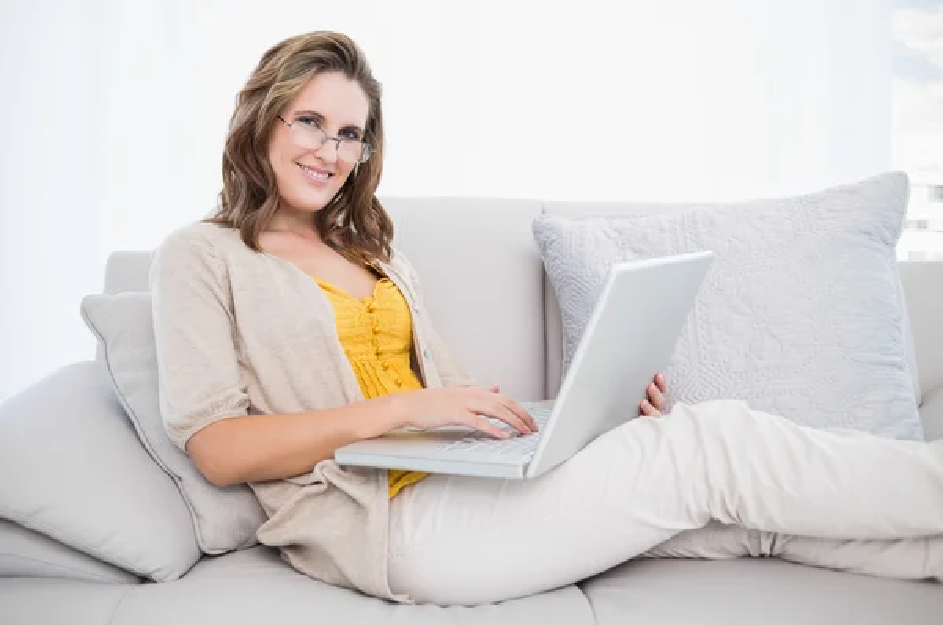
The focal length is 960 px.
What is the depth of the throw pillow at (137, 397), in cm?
145.5
